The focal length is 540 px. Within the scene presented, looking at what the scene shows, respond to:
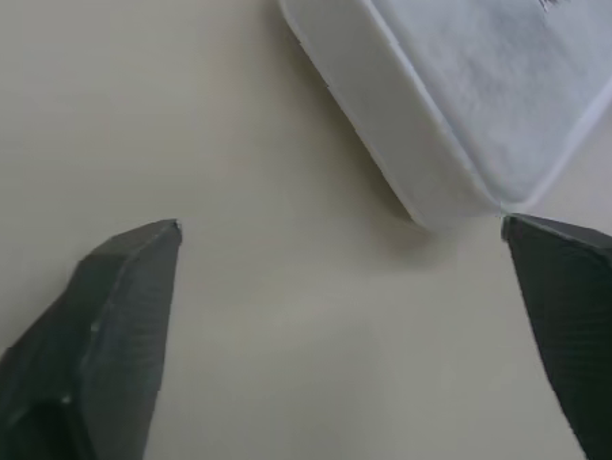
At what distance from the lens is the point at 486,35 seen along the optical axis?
141mm

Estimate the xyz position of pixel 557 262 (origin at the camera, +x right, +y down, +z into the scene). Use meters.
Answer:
(0.039, 0.005, 0.084)

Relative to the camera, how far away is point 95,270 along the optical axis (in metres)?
0.07

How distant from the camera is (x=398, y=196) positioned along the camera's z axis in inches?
5.76

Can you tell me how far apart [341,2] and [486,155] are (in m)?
0.05

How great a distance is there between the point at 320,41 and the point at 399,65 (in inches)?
0.86

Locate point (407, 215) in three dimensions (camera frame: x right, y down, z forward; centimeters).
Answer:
(3.0, -0.5, 15.8)

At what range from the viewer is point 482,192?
0.430 feet

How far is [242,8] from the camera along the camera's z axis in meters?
0.14

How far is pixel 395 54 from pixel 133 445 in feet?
0.32

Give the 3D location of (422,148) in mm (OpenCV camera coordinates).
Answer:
(29, -20, 133)

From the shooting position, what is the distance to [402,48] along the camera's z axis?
12.5 centimetres

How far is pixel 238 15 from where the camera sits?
142 millimetres

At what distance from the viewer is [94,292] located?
66 millimetres

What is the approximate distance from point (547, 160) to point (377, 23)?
0.06m

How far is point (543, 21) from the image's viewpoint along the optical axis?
0.524 ft

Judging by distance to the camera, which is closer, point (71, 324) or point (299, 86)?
point (71, 324)

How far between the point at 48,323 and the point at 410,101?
0.10m

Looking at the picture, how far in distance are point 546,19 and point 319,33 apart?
7.6 centimetres

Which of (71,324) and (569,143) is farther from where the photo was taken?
(569,143)

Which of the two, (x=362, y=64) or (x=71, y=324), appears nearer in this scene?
(x=71, y=324)
